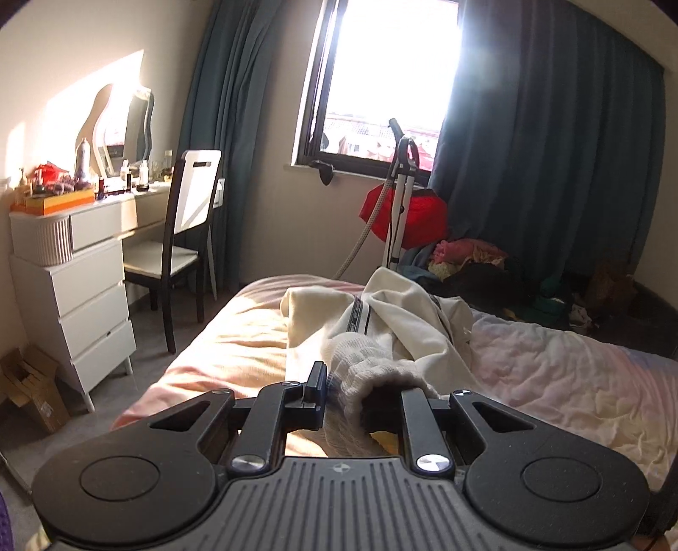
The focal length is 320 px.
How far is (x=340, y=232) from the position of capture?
5.911 feet

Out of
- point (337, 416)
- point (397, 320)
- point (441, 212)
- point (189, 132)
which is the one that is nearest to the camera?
point (337, 416)

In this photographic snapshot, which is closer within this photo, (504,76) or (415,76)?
(504,76)

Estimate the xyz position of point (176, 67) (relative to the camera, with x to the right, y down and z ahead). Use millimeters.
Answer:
(-962, -1331, 1286)

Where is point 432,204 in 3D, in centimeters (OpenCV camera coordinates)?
(40.0, -40.9, 132.8)

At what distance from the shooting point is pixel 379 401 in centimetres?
10.6

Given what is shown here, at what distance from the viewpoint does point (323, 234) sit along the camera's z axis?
71.91 inches

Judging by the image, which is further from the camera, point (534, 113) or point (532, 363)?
point (534, 113)

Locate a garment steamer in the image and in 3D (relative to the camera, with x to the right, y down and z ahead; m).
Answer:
(398, 203), at (0.217, -0.359, 1.171)

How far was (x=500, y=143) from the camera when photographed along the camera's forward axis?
1348mm

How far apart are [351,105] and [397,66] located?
14.88 inches

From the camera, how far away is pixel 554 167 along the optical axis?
1.34 m

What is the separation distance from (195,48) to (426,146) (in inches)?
61.78

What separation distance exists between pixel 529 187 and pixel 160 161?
2061 mm

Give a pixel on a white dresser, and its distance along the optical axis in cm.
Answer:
[80, 292], 79.6 cm

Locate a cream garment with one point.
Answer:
(393,326)

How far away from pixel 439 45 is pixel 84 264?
6.716 ft

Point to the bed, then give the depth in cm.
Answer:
[564,373], 57.7 cm

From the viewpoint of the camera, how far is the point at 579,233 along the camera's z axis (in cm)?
145.1

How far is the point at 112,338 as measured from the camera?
0.99m

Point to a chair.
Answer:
(181,237)

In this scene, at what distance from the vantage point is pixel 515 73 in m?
1.16
